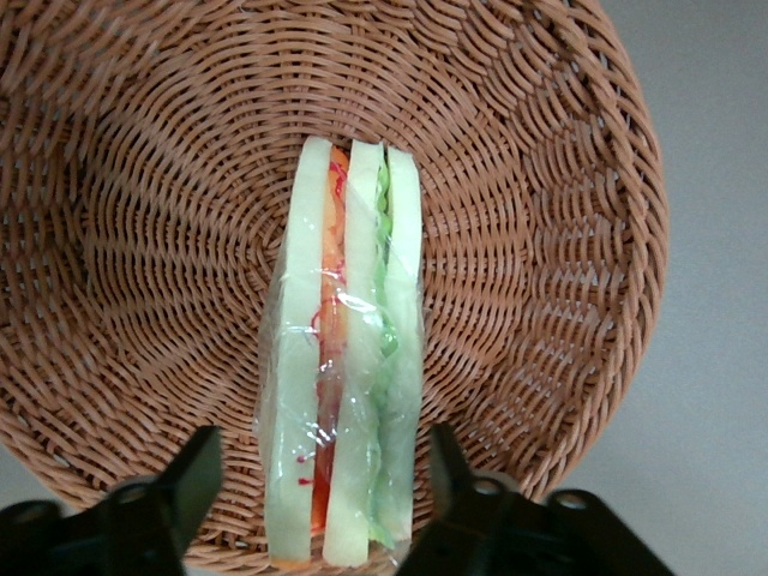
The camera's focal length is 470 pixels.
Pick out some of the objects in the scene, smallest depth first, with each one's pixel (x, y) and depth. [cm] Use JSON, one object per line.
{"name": "wrapped sandwich", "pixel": [342, 328], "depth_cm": 14.6}
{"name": "brown wicker basket", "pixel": [149, 150], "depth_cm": 20.9}

